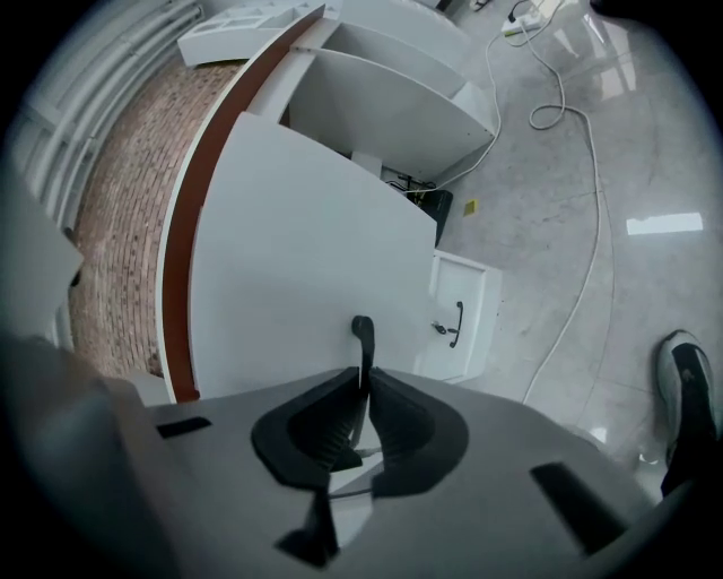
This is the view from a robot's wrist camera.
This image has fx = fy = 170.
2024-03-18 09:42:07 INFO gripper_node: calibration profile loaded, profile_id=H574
Estimate the camera's range to the surface at <397, 181>. Use a full sentence.
Relative to the camera, the surface at <397, 181> sits at a depth of 30.8 in.
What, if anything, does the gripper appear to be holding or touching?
A small black hook-like object
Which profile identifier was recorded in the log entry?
H574
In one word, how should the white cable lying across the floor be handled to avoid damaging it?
Gently
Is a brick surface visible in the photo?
Yes, it is.
Estimate the camera's range to the small white cabinet at <463, 317>. Use a full sentence.
Judging by eye, the small white cabinet at <463, 317> is 15.3 in from the camera.
Given the surface at <419, 156> and the surface at <463, 369>, return the one closer to the camera. Use a full sentence.
In the depth comparison of the surface at <419, 156> and the surface at <463, 369>, the closer one is the surface at <463, 369>.
